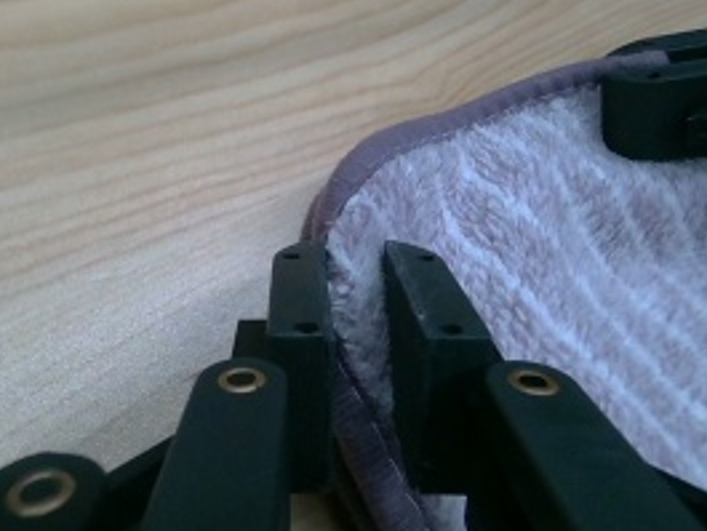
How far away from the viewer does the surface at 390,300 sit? 96 millimetres
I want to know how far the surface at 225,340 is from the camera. 111 millimetres
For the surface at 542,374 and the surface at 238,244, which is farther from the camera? the surface at 238,244
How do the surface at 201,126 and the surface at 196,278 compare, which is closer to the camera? the surface at 196,278
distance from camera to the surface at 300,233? 122 millimetres
